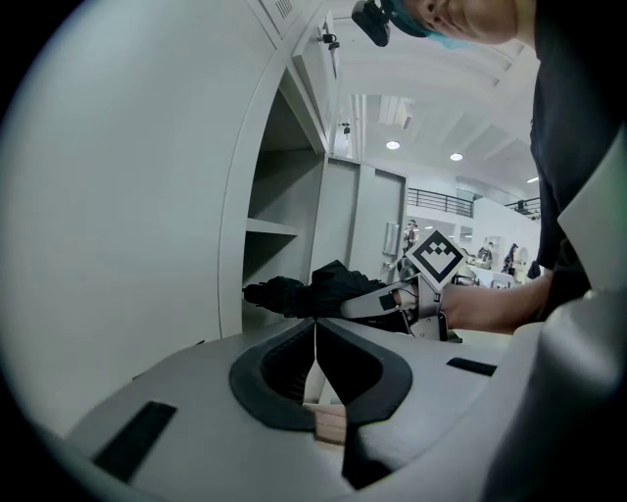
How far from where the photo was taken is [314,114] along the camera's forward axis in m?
0.235

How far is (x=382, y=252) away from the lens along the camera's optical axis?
40.6cm

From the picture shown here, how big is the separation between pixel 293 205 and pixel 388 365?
414mm

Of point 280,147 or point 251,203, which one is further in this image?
point 251,203

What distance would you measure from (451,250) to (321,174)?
0.347 meters

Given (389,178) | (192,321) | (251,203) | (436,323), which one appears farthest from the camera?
(251,203)

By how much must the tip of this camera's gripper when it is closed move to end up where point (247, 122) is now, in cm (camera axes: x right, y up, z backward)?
(-7.4, 17.9, -0.1)

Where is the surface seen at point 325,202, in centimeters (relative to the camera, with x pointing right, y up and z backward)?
(2.9, 12.7, -38.5)

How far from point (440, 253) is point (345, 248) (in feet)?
0.847

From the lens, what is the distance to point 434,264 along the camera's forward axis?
0.144 meters

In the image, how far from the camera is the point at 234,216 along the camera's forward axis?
134mm

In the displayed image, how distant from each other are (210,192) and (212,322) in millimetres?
125

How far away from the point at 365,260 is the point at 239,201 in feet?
1.161

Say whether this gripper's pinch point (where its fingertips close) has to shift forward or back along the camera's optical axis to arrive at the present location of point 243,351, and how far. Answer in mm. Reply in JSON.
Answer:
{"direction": "back", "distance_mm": 50}

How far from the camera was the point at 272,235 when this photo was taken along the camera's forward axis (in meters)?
0.433

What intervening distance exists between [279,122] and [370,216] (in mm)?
319

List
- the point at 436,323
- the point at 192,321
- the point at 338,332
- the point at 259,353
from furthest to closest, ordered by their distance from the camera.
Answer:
the point at 436,323
the point at 192,321
the point at 338,332
the point at 259,353

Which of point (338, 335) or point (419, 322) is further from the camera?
point (419, 322)

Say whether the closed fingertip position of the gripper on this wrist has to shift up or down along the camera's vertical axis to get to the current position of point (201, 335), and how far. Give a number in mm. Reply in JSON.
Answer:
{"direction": "down", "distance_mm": 31}

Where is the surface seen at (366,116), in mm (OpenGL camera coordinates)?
(1679, 4325, -3667)

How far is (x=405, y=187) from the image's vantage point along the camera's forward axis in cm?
38.3

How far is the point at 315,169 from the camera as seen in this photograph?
38.3 cm

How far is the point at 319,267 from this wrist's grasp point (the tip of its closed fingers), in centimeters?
29.2

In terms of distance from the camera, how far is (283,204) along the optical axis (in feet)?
1.383

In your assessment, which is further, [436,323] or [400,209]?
[400,209]

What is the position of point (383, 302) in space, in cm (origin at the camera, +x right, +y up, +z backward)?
(8.6, -6.6, -17.0)

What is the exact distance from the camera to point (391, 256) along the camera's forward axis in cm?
40.6
